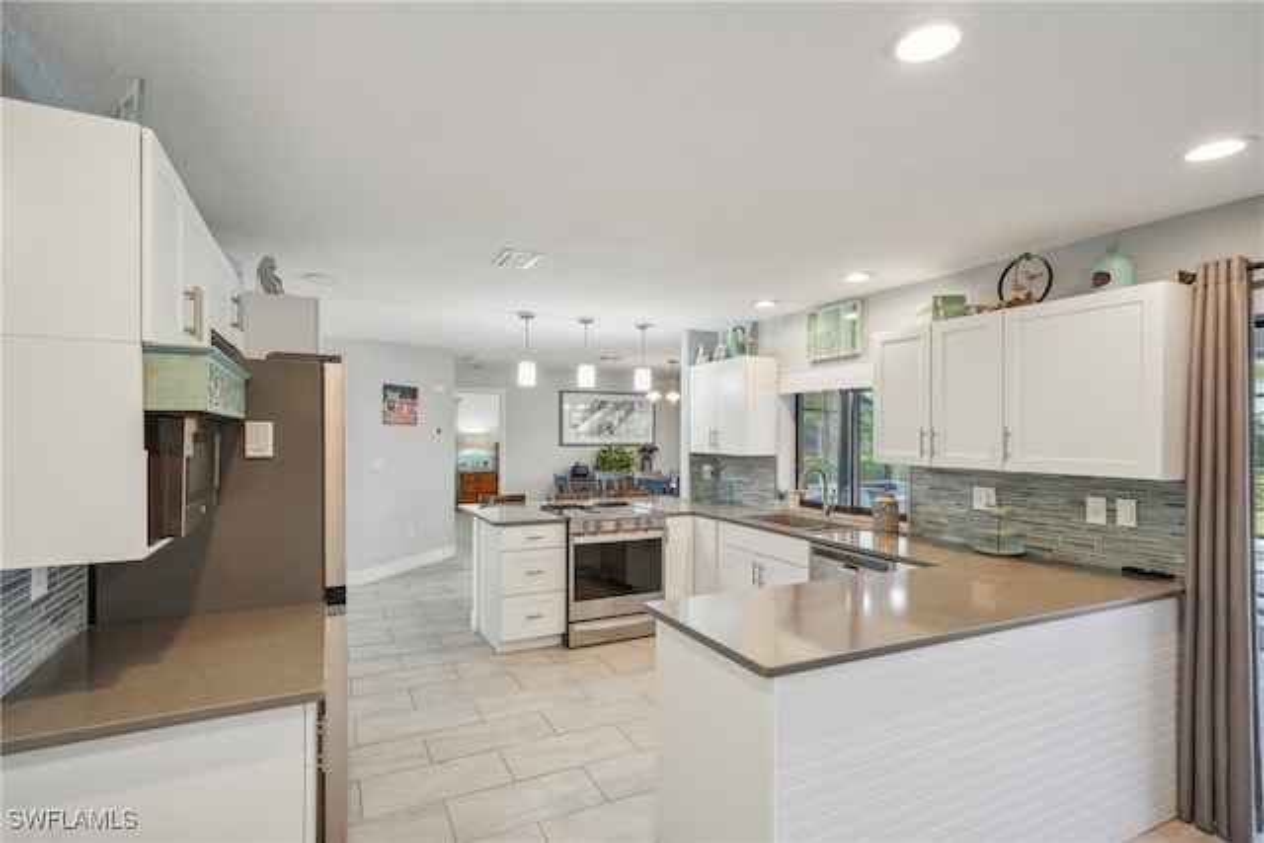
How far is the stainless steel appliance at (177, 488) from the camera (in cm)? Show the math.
Edges: (180, 414), (180, 538)
True span ~ 27.2 cm
Span in pixels = 538 - 414 = 124 px
Focal length ~ 620 px
Depth = focal length * true span / span in pixels = 620 * 27.2 / 124 = 136.0 cm
